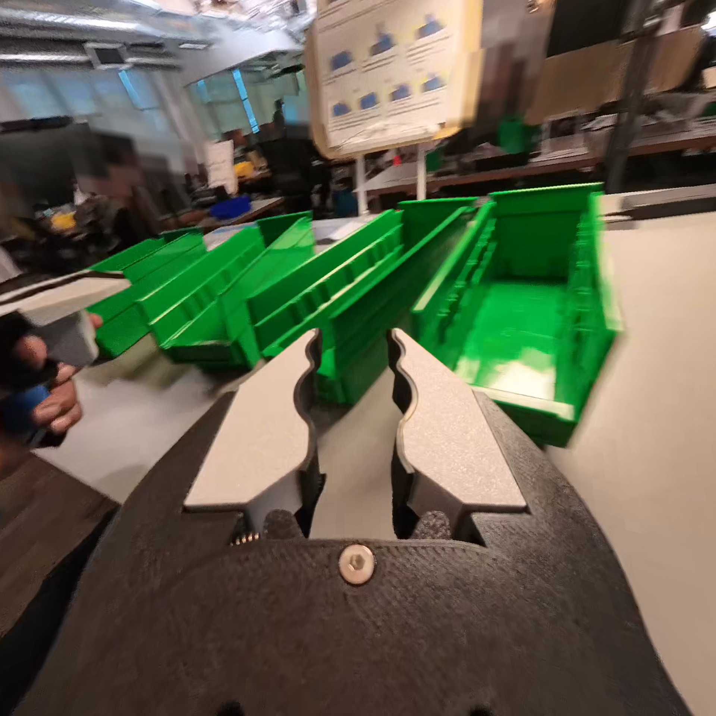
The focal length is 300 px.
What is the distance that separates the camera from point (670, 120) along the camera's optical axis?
140.4 centimetres

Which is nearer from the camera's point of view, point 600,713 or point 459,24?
point 600,713

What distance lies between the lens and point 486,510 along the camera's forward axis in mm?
63

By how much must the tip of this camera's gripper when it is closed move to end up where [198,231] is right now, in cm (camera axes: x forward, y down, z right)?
(42.2, -22.8, -30.4)

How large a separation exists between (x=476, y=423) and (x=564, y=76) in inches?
75.50

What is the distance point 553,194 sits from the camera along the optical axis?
334 mm

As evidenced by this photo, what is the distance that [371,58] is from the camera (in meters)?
0.565

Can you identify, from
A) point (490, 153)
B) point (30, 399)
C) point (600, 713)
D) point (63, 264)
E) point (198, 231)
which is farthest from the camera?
point (63, 264)

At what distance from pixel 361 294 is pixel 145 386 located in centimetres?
31.6

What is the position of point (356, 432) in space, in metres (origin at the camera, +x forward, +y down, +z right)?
(0.256, 0.063, -0.001)

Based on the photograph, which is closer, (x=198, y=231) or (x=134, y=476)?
(x=134, y=476)

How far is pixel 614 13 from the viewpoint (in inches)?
44.13

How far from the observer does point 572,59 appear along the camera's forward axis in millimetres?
1245

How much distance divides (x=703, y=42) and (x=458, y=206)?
218.6 cm

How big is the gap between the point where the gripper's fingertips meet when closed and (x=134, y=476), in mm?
256

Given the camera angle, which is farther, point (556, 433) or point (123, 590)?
point (556, 433)

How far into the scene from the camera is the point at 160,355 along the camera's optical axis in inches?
16.86

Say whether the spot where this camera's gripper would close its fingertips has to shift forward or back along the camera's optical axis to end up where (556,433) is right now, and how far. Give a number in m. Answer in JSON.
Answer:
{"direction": "forward", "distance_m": 0.026}

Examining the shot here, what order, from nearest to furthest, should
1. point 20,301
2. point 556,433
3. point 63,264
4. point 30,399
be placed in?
point 556,433 → point 20,301 → point 30,399 → point 63,264

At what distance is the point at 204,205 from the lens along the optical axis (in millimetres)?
2746

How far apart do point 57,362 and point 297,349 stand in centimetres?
23.8

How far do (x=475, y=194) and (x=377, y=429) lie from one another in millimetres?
1814

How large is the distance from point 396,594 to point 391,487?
174 mm

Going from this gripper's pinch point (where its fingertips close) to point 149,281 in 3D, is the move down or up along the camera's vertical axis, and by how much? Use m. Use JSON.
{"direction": "up", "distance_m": 0.109}

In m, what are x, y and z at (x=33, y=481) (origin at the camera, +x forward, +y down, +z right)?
(1.413, 0.583, -1.528)

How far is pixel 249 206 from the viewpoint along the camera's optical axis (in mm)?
2665

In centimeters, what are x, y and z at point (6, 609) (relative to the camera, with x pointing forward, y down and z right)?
(98.0, 82.2, -114.6)
